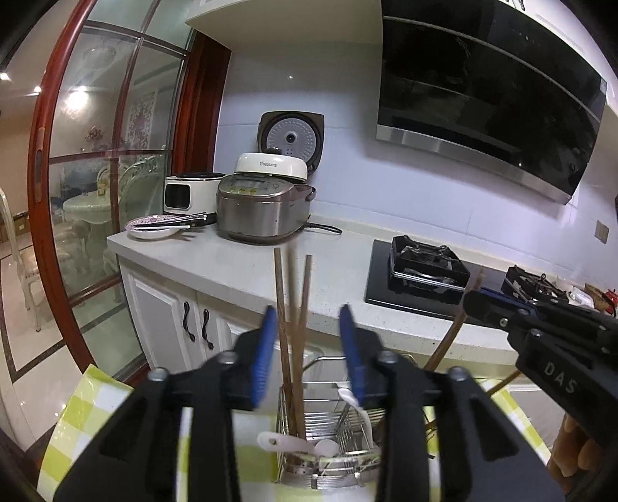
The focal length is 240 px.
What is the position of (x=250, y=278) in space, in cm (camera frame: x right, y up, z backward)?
(-11.7, -4.9, -47.6)

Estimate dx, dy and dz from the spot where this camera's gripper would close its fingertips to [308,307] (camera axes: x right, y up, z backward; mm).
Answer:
(0, -57, -274)

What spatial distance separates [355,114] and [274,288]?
0.736 metres

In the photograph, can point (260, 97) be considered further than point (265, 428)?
Yes

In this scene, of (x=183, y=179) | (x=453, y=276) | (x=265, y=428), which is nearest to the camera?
(x=265, y=428)

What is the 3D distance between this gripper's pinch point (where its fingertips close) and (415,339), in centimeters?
30.7

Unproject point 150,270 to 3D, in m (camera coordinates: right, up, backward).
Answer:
(-0.425, -0.045, -0.542)

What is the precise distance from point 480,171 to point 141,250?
45.92 inches

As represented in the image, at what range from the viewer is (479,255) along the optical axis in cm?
78.9

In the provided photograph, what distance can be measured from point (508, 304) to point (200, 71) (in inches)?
51.19

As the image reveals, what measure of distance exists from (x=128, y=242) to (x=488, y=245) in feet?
4.256

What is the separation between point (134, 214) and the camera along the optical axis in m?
0.801

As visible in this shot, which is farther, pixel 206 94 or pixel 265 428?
pixel 206 94

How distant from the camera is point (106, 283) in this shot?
2.271 feet

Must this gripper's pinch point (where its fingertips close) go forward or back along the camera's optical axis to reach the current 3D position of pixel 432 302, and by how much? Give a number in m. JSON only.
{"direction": "forward", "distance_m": 0.321}

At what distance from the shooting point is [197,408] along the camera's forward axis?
0.174 ft

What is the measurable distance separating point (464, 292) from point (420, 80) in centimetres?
62.5

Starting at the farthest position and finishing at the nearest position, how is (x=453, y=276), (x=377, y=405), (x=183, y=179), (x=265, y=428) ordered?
(x=183, y=179), (x=453, y=276), (x=265, y=428), (x=377, y=405)

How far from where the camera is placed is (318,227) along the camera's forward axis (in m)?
0.841

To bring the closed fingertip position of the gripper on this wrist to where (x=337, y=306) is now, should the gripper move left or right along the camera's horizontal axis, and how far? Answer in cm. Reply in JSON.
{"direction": "right", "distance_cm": 5.1}

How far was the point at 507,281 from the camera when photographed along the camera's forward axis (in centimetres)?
61.3

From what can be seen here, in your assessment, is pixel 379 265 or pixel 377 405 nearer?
pixel 377 405

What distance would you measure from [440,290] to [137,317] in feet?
3.103

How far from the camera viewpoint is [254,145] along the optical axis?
0.946 m

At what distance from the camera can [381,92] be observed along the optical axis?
0.596 metres

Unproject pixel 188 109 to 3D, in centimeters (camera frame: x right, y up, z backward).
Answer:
(-55.0, 66.7, -84.7)

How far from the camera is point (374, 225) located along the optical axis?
904mm
